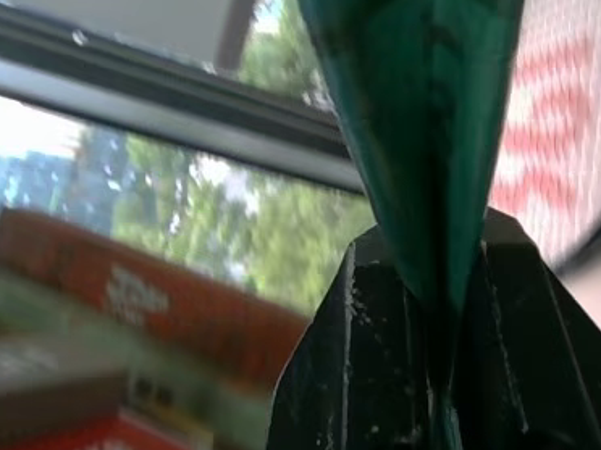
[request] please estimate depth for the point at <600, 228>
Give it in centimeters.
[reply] 34.7 centimeters.
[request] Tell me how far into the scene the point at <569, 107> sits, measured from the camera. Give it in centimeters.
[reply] 38.3 centimeters.
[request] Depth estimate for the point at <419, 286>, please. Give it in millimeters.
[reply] 70 millimeters.
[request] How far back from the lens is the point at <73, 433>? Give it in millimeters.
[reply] 255 millimeters.
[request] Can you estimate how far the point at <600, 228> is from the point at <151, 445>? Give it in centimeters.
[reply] 25.9 centimeters.
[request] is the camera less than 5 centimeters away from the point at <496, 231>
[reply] No.
